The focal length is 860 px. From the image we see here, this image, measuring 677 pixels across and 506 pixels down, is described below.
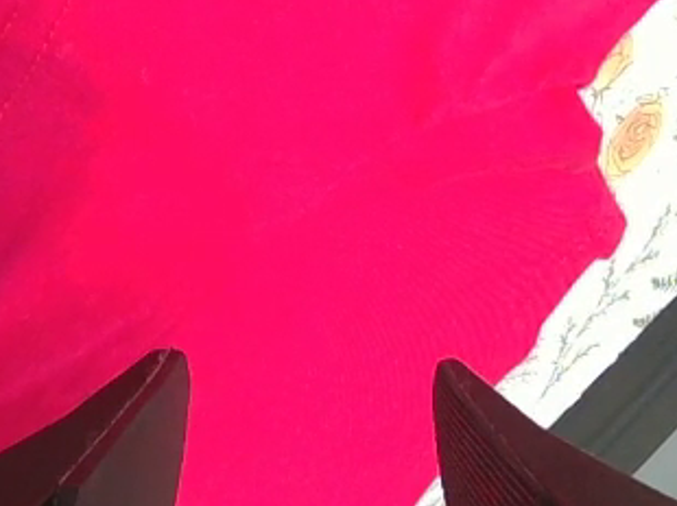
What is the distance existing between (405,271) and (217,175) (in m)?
0.082

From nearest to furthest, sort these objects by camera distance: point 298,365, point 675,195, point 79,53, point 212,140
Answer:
point 79,53 < point 212,140 < point 298,365 < point 675,195

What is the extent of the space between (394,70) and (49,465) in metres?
0.138

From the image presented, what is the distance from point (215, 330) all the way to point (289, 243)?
0.029m

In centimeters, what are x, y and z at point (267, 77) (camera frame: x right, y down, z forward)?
(-1.5, -3.7, 18.0)

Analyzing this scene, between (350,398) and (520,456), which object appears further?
(350,398)

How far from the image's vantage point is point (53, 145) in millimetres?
158

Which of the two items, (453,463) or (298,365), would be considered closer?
(453,463)

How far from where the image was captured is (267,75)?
0.180 meters

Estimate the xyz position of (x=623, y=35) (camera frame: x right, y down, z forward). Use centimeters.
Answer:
(8.4, -6.4, 25.6)

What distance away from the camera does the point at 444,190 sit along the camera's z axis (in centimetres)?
24.0

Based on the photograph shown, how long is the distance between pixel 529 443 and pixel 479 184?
0.506ft

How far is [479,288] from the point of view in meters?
0.278

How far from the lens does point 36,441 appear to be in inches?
3.92

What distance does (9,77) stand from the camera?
148 millimetres

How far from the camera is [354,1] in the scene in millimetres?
186

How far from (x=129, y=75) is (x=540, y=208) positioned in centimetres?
15.4

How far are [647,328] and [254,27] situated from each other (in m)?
0.268

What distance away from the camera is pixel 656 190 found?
31.9cm

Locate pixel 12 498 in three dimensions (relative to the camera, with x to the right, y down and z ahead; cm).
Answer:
(-3.2, 2.4, 8.2)

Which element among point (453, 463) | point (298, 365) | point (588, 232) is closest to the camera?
point (453, 463)

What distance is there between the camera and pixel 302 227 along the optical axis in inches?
8.37

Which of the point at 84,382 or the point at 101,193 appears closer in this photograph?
the point at 101,193
